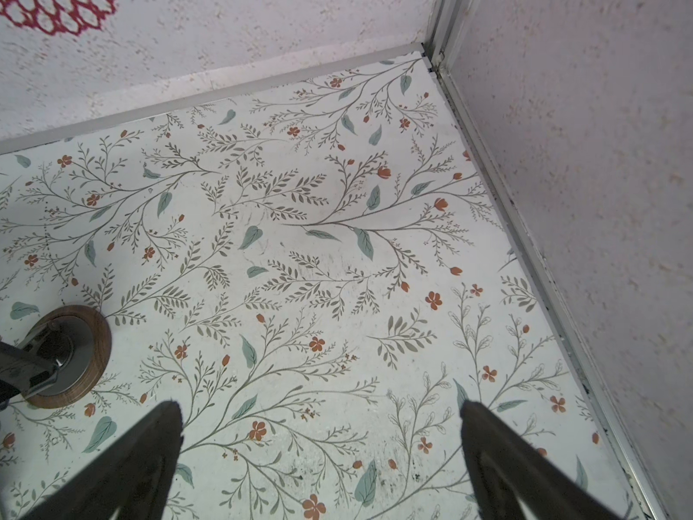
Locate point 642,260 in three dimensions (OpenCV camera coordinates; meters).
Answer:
(0.255, 0.000, 0.275)

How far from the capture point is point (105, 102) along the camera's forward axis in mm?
376

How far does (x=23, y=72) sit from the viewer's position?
317mm

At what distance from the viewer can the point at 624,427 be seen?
0.320 meters

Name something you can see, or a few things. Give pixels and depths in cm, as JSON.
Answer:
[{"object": "table", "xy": [314, 225], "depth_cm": 32.9}]

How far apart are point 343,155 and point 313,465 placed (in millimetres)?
308

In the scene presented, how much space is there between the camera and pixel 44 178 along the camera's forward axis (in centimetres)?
33.3

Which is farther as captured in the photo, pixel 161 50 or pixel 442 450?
pixel 161 50

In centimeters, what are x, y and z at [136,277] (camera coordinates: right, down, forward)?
(-23.3, 1.8, 30.3)

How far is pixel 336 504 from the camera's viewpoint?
0.255 metres

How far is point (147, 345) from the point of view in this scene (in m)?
0.284

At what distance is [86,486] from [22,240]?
0.418 meters

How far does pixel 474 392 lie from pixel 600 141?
0.244m

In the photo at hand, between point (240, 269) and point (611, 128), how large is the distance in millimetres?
368

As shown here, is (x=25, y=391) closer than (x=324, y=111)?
Yes

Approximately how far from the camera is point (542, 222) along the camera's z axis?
0.367 meters

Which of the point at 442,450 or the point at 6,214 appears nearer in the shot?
the point at 442,450

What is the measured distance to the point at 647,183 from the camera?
0.257 metres
